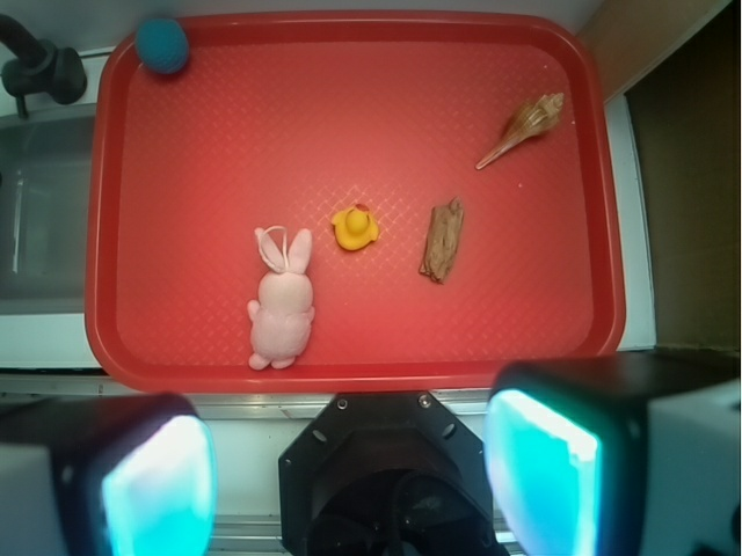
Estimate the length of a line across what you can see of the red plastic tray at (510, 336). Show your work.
True size ≈ 40.5 cm
Edges: (89, 202), (615, 202)
Size in pixels = 615 - 89 = 526 px
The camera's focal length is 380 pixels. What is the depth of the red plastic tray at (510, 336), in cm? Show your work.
Depth = focal length * true size / size in pixels = 380 * 40.5 / 526 = 29.3 cm
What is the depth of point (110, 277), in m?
0.286
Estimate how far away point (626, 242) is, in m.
0.302
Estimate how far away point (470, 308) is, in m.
0.290
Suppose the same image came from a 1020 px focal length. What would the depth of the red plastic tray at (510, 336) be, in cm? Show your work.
Depth = focal length * true size / size in pixels = 1020 * 40.5 / 526 = 78.5 cm
